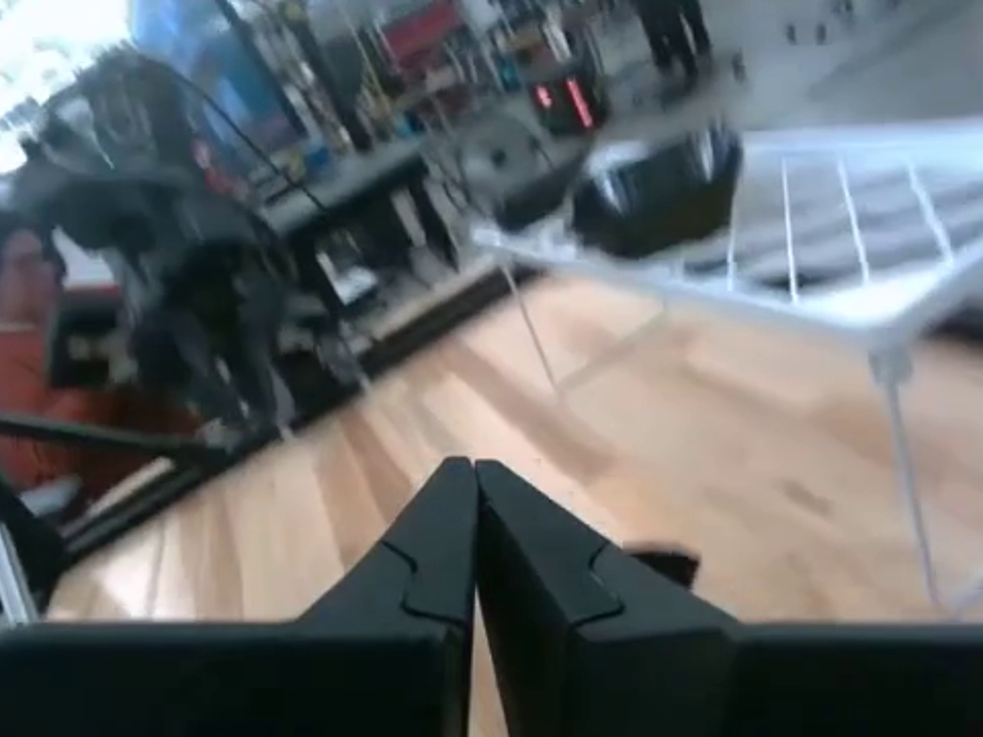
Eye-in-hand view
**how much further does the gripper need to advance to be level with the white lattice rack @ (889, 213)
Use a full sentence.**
Along where the gripper points, the separation between its tips and the white lattice rack @ (889, 213) is 18.1 centimeters.

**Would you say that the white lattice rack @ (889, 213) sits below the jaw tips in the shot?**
No.

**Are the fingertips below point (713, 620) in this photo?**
No.

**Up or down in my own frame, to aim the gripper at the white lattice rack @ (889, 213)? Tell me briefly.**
Move up.

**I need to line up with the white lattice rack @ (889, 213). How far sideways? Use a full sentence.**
The side-to-side move that centers the gripper on the white lattice rack @ (889, 213) is 18.6 centimeters to the right.

